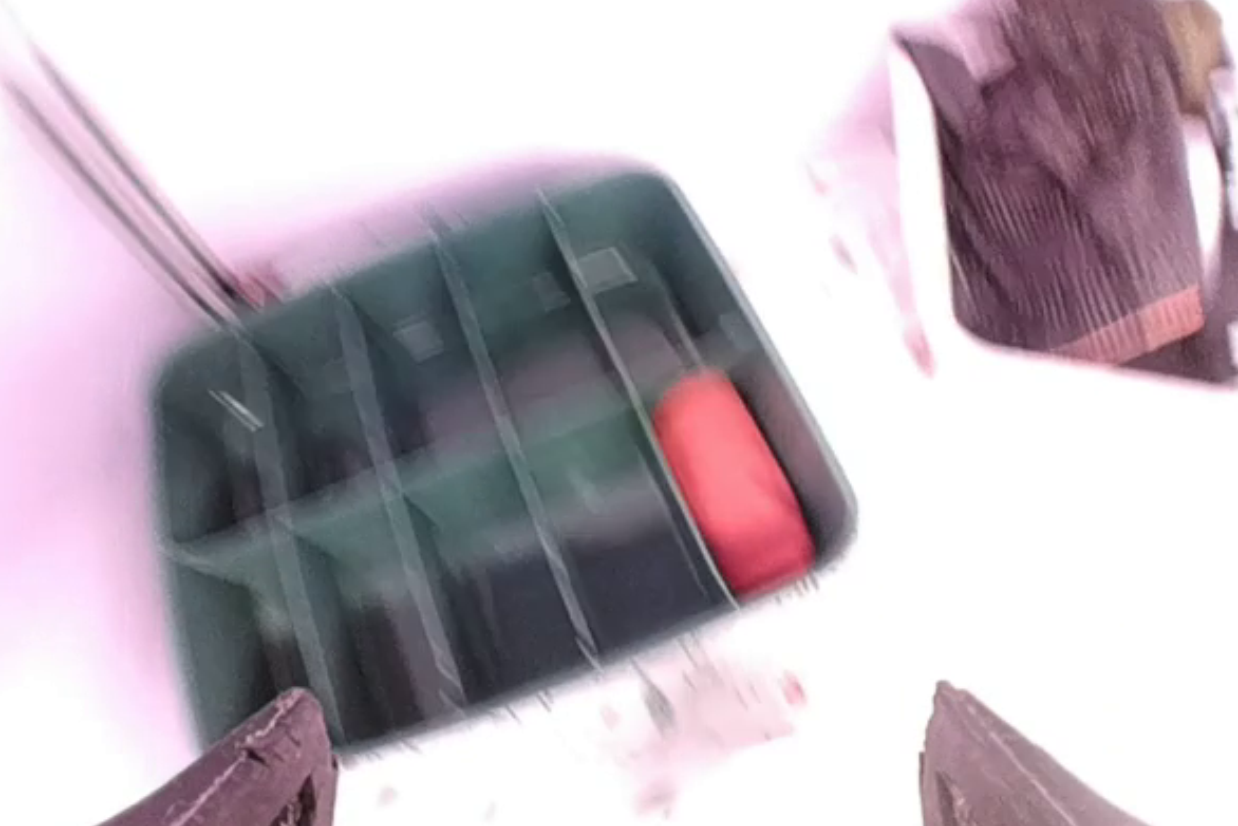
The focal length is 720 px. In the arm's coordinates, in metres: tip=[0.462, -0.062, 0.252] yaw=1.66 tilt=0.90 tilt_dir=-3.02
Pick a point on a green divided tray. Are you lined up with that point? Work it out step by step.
Green divided tray: pixel (425, 518)
Going straight down, the gripper lands at: (654, 711)
Offset right in the image ≈ -0.108 m
Offset up in the image ≈ 0.089 m
Image right, in the arm's axes = (cos(yaw), sin(yaw)) = (cos(1.66), sin(1.66)) = (-0.089, 0.996)
Image up, in the arm's axes = (-sin(yaw), cos(yaw)) = (-0.996, -0.089)
Move = offset right × image right + offset up × image up = -0.108 × (-0.089, 0.996) + 0.089 × (-0.996, -0.089) = (-0.079, -0.115) m
Target = tip + move = (0.462, -0.062) + (-0.079, -0.115) = (0.383, -0.177) m
Length of the move = √((-0.079)² + (-0.115)²) = 0.140 m
Lined up (within 0.02 m)? 0.140 ≥ 0.02, so no
